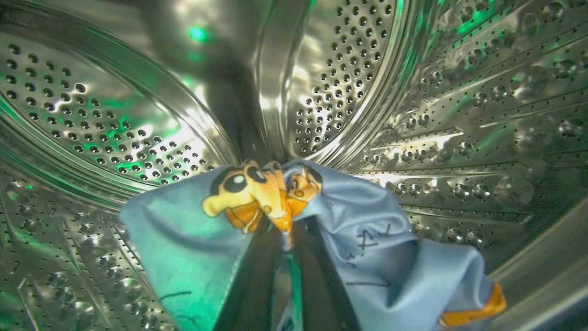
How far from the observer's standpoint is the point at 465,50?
227 millimetres

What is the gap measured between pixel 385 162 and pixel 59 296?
378mm

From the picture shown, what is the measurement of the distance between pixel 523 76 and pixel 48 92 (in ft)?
1.568

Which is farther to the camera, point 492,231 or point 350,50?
point 350,50

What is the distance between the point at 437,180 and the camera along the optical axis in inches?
9.52

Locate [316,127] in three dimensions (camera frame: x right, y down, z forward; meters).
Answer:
(0.036, -0.048, 0.347)

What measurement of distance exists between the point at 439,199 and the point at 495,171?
0.183ft

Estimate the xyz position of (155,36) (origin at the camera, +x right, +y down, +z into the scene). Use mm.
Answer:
(-141, -127, 228)

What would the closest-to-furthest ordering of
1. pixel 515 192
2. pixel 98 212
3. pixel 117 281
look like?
pixel 515 192, pixel 117 281, pixel 98 212

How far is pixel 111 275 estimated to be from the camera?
237 mm

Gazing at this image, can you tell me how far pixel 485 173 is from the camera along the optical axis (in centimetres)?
20.5

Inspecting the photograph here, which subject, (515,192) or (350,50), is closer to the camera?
(515,192)

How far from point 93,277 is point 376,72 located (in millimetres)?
415

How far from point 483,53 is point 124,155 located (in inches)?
17.17

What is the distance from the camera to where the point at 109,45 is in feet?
0.750

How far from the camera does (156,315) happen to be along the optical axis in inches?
8.71

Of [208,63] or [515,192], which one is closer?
[515,192]

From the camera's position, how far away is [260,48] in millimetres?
249

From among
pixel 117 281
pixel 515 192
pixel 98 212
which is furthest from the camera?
pixel 98 212

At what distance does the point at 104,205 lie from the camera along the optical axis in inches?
11.99

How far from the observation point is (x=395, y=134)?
1.008 ft

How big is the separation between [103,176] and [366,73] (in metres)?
0.395

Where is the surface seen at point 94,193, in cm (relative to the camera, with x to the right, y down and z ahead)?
(-27.2, 4.8, 30.4)
